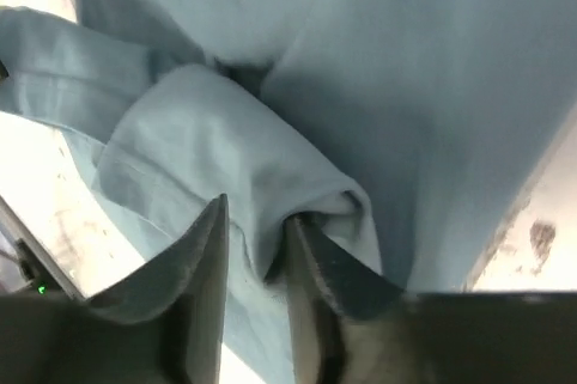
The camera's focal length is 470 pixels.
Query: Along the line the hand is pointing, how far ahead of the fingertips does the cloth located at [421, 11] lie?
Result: Approximately 4.5 centimetres.
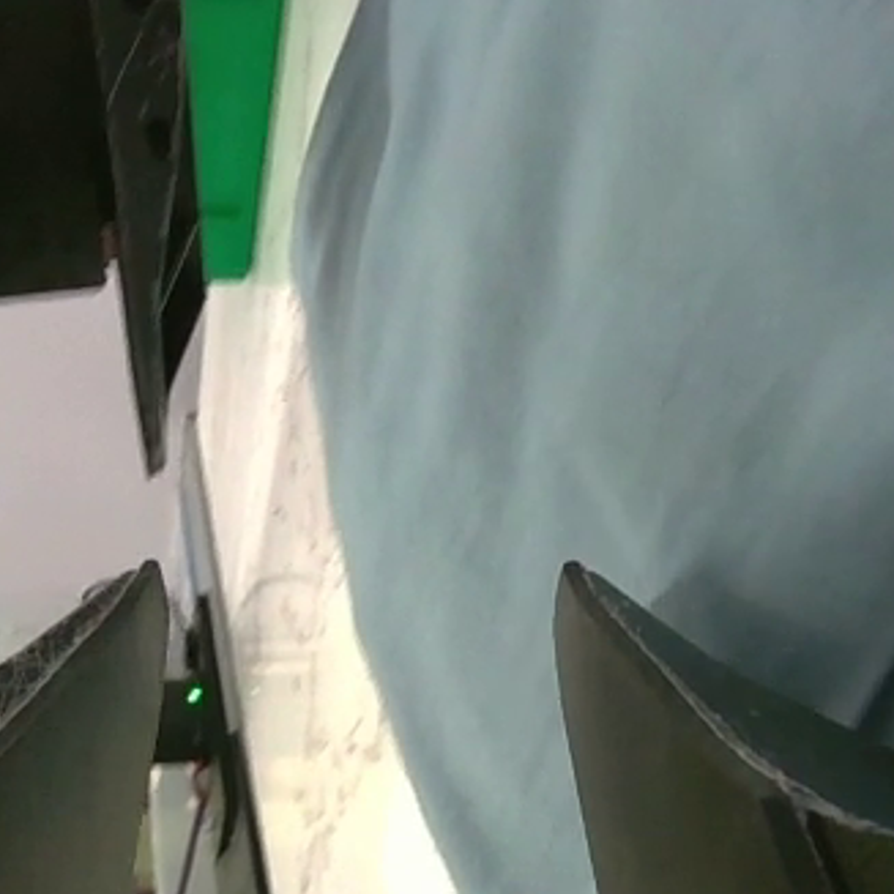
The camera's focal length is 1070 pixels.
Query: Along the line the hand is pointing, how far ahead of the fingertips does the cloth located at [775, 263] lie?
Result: Approximately 1.4 centimetres.
